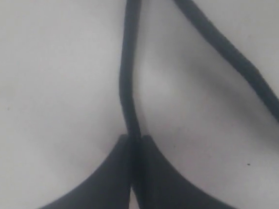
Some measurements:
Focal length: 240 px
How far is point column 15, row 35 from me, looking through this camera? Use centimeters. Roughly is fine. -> 12
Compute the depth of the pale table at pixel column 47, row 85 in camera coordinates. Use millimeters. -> 124
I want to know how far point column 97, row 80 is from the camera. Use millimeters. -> 117
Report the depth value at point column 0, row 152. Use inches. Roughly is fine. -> 5
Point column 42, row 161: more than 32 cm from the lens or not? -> Nope
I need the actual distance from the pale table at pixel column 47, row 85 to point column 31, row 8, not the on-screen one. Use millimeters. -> 38
